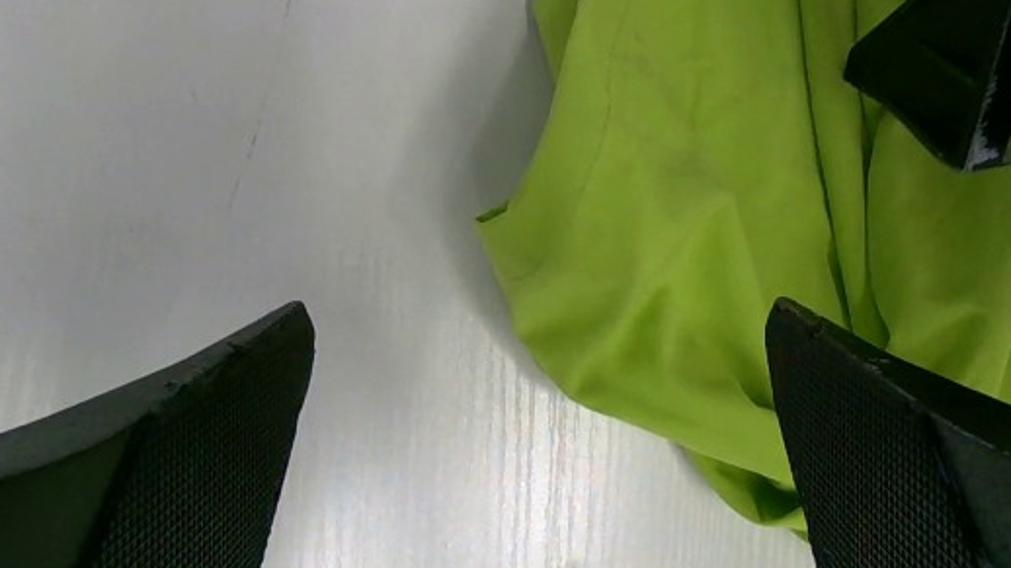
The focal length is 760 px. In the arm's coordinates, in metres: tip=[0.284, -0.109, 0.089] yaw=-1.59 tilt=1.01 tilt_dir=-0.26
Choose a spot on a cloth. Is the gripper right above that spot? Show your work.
Cloth: pixel (709, 178)
Spot straight below the gripper: (437, 311)
Gap right in the image ≈ 0.081 m
Gap up in the image ≈ 0.041 m
Image right, in the arm's axes = (cos(yaw), sin(yaw)) = (cos(-1.59), sin(-1.59)) = (-0.019, -1.000)
Image up, in the arm's axes = (-sin(yaw), cos(yaw)) = (1.000, -0.019)
Move = gap right × image right + gap up × image up = 0.081 × (-0.019, -1.000) + 0.041 × (1.000, -0.019) = (0.039, -0.082) m
Goal = tip + move = (0.284, -0.109) + (0.039, -0.082) = (0.323, -0.191) m
Length of the move = √(0.039² + (-0.082)²) = 0.091 m
Lined up (within 0.02 m)? 0.091 ≥ 0.02, so no
